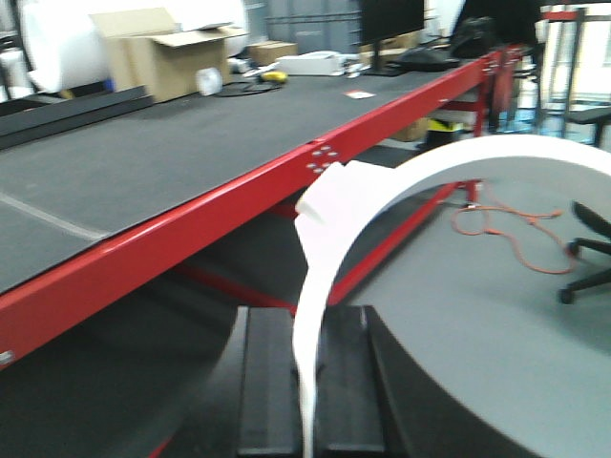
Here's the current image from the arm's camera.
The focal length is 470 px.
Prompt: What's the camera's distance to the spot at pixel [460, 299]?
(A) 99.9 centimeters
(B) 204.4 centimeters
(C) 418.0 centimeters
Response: B

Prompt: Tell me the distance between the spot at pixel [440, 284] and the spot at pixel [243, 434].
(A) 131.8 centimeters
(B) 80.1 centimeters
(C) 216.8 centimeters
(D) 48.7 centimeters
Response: C

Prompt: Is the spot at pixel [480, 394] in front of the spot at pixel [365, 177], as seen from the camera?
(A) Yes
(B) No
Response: B

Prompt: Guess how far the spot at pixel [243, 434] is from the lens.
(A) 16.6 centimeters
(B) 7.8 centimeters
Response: B

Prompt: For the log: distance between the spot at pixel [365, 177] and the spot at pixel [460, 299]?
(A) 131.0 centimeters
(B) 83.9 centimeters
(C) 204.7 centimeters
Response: C

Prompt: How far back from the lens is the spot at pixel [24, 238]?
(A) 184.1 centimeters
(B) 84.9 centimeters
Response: B

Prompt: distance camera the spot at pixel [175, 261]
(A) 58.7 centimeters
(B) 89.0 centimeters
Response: B

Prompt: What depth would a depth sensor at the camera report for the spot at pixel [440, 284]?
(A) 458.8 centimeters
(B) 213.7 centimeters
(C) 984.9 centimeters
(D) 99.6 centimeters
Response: B

